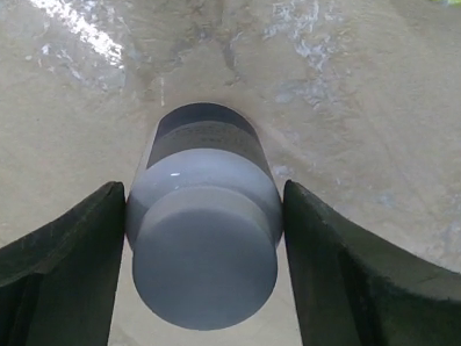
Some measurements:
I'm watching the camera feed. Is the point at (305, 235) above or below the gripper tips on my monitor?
below
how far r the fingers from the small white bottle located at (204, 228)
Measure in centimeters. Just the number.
2.9
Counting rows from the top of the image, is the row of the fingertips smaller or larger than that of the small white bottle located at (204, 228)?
smaller
